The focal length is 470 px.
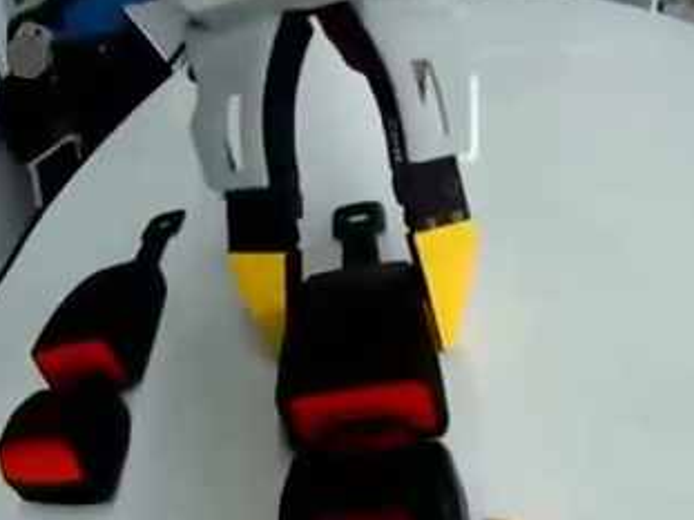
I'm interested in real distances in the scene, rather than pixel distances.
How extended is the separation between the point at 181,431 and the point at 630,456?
6.49 inches

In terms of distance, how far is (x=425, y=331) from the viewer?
0.498 ft

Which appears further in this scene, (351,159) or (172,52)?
(172,52)

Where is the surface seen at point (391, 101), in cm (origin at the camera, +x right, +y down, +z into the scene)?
(1.4, -5.3, 15.2)

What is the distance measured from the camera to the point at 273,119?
0.16m

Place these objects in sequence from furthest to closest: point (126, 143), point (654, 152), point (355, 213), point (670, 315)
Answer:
point (126, 143), point (654, 152), point (355, 213), point (670, 315)

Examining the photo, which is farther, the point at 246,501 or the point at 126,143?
the point at 126,143

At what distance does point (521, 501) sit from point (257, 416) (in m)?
0.10

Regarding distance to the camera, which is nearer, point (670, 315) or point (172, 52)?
point (670, 315)

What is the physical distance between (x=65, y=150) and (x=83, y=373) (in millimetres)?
1759

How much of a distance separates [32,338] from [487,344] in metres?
0.26

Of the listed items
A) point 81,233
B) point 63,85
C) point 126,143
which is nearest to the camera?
point 81,233

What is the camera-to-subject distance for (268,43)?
147 millimetres

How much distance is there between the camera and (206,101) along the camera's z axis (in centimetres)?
15.6

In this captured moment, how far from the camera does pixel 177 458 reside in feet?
0.52

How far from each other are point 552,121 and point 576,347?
245mm

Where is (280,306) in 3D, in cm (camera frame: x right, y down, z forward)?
(-2.5, 1.7, 17.1)

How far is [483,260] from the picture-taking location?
21.9 cm

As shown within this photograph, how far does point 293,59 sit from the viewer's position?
0.541 ft

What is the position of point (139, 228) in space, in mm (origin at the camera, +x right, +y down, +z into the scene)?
(-149, -25, 317)

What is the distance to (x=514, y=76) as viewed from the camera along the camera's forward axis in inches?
18.09

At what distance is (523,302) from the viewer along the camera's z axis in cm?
19.3

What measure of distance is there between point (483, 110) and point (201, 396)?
32.6cm
